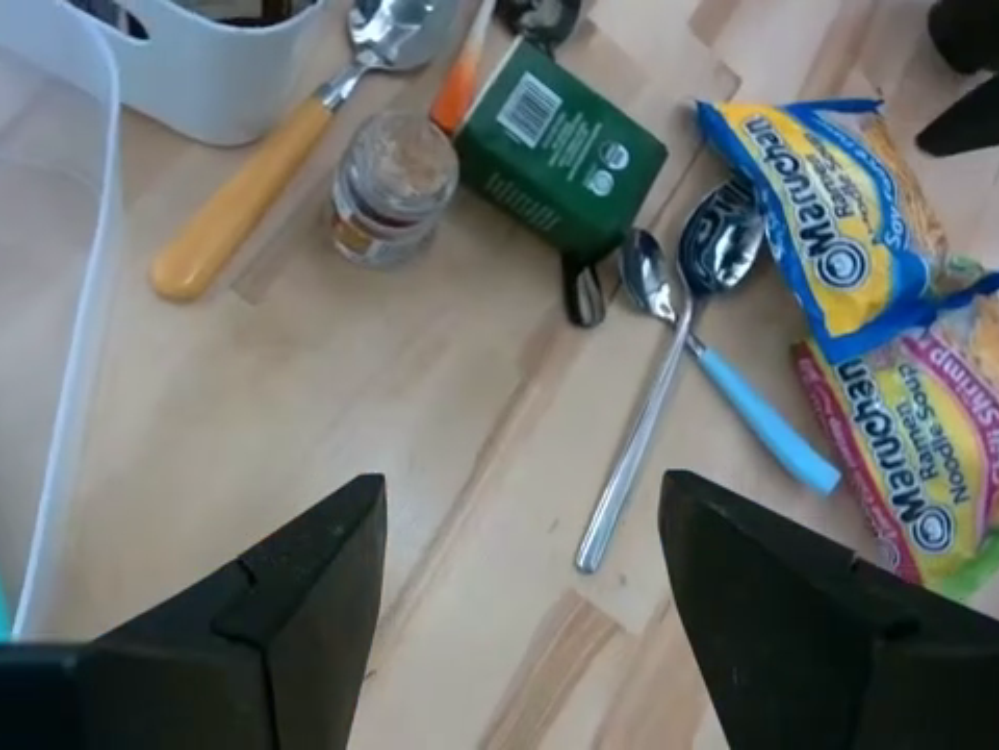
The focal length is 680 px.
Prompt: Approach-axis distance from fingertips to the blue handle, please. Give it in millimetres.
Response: 197

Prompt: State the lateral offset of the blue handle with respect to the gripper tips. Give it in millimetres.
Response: right: 129

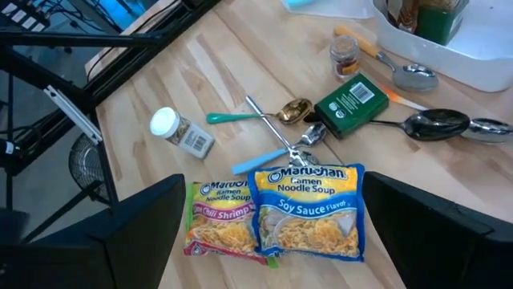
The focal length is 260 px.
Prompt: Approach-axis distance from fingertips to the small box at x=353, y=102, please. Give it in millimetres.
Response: 254

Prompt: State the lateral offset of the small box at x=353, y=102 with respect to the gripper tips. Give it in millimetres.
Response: right: 122

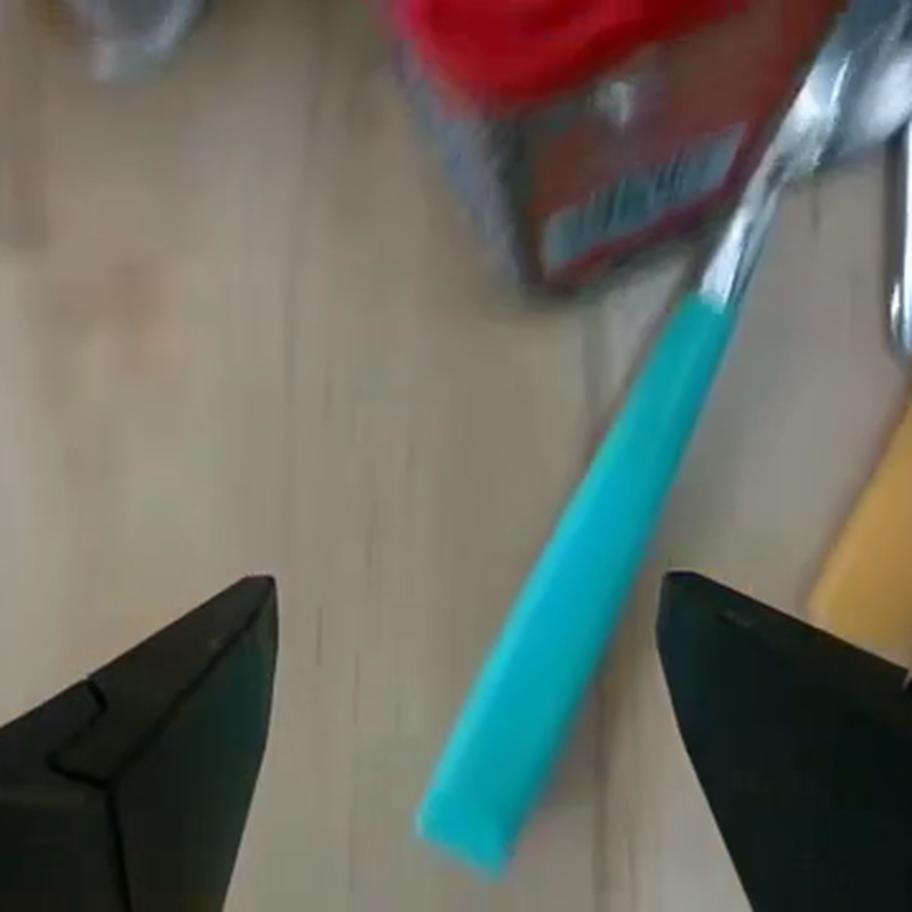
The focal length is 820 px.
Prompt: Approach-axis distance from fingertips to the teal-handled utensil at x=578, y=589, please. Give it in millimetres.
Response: 35

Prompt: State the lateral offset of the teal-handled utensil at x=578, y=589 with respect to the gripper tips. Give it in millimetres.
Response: right: 23

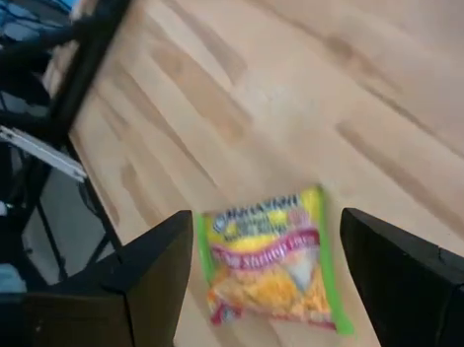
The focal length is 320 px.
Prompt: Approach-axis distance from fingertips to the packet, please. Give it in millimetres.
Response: 124

